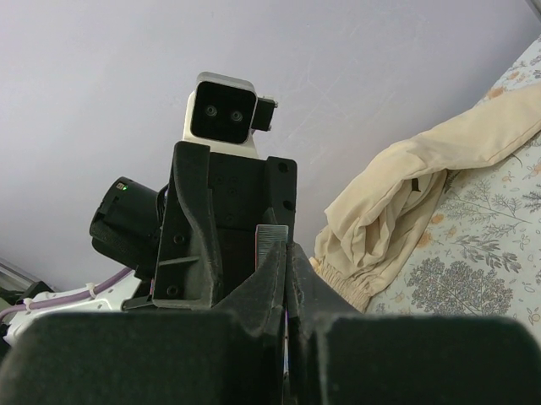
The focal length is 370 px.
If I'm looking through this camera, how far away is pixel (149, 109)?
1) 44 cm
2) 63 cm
2) 63 cm
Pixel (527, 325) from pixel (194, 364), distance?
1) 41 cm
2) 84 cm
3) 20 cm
1) 41 cm
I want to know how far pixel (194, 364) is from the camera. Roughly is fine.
3 cm.
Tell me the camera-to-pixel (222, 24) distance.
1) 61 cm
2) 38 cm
1) 61 cm
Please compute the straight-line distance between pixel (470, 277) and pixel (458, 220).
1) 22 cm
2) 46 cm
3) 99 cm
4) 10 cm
4) 10 cm
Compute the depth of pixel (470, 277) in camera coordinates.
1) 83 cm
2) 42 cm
2) 42 cm
